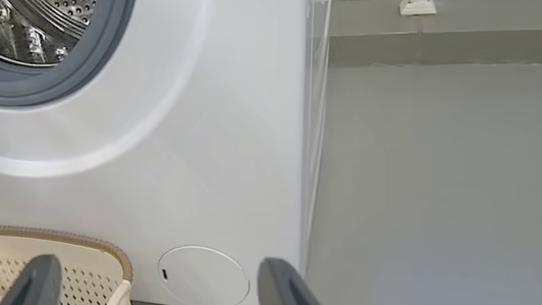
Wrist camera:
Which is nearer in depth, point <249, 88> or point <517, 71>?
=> Point <249, 88>, it seems.
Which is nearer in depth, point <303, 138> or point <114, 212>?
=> Point <303, 138>, it seems.
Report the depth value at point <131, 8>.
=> 413 mm or so.
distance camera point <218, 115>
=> The camera is 436 mm from point <218, 115>.
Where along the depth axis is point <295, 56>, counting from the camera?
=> Around 400 mm.
